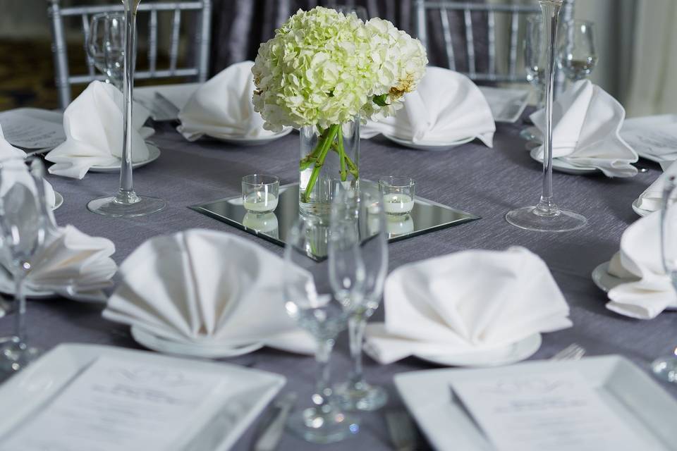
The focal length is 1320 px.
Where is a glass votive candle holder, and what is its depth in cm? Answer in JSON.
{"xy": [397, 194], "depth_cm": 194.4}
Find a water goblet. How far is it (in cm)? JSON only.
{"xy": [318, 323], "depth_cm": 135.2}
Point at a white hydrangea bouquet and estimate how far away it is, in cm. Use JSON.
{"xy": [333, 79], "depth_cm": 179.2}
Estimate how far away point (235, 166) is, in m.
2.220
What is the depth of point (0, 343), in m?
1.496
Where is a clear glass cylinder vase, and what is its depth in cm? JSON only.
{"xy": [327, 165], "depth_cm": 192.7}
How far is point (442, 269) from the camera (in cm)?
150.6
